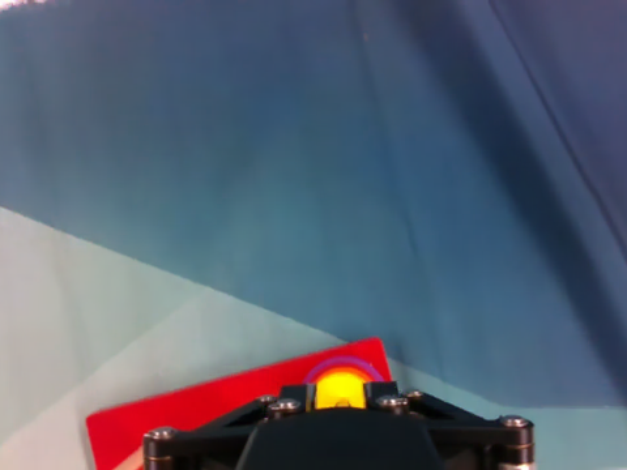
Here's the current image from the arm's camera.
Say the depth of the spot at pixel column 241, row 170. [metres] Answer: It's 0.371 m away.
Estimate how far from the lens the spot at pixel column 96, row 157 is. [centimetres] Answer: 37.6 cm, roughly.
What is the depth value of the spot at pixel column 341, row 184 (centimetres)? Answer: 36.7 cm, roughly.
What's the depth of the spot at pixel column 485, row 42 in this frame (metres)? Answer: It's about 0.369 m away.
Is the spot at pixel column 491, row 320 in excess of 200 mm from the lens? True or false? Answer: True
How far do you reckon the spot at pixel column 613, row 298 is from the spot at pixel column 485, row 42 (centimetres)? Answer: Straight line: 17.7 cm.
